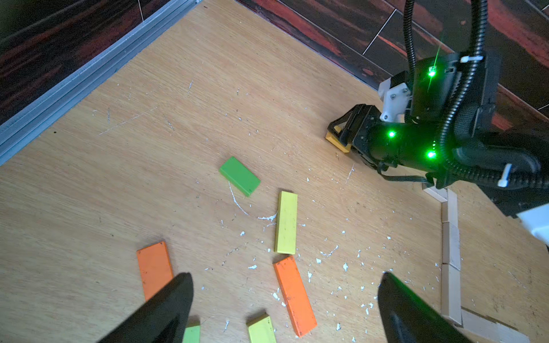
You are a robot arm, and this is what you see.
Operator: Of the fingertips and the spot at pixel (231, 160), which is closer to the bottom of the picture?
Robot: The fingertips are closer to the bottom edge than the spot at pixel (231, 160).
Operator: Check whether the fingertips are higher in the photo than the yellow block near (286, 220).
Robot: No.
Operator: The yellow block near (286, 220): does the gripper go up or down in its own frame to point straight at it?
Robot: For pointing at the yellow block near (286, 220), the required vertical shift in the gripper frame is down.
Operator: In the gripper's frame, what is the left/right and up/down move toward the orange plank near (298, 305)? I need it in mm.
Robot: Shift it 23 mm to the right and 176 mm down.
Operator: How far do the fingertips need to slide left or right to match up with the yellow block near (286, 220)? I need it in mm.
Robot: My estimate is 9 mm to the right.
